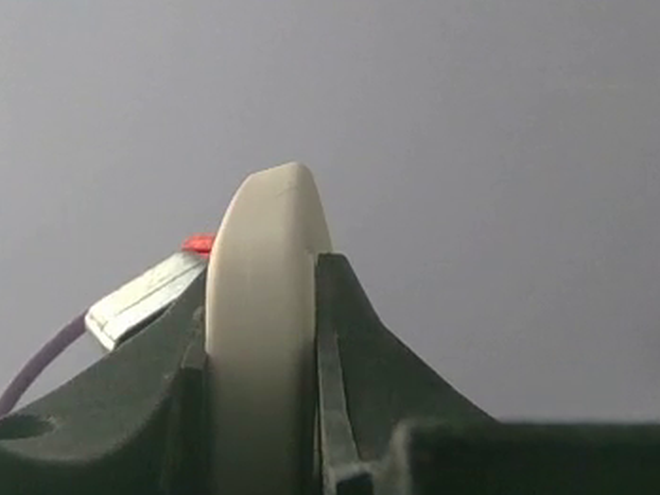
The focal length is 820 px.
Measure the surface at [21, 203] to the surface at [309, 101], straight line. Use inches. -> 11.4 inches
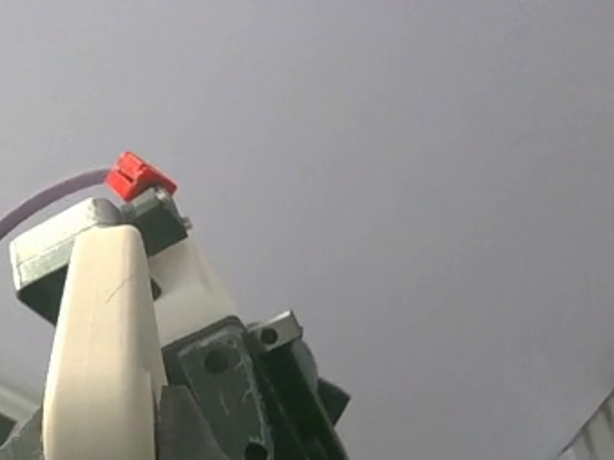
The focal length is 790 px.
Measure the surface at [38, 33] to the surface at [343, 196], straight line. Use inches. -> 12.5 inches
